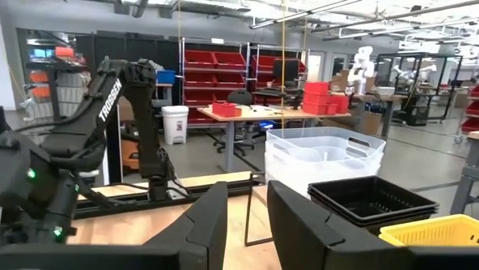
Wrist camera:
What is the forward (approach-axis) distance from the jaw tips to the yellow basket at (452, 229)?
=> 18.5 cm
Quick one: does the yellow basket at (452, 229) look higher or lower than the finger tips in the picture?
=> lower
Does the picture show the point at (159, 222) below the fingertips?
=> yes
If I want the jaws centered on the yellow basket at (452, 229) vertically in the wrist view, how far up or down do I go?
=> 16.7 cm down
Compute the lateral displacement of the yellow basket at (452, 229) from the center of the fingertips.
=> 29.4 cm right
